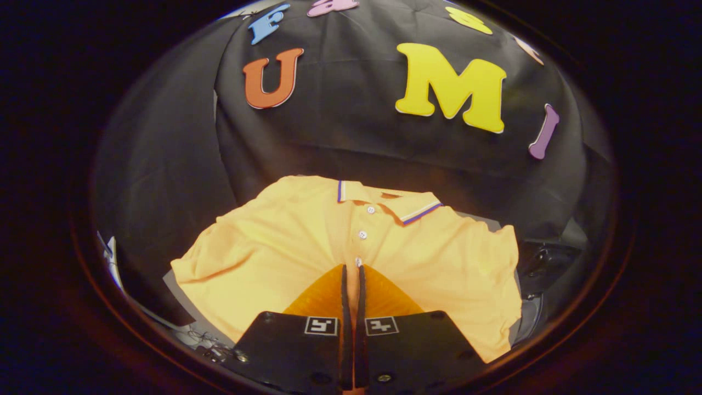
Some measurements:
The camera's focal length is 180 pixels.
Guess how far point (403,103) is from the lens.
44.1 cm

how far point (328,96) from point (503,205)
84.0 cm

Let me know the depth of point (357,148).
58.0 cm

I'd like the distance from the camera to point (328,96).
47.8 cm

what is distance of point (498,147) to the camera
43.0 cm

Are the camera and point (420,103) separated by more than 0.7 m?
nope

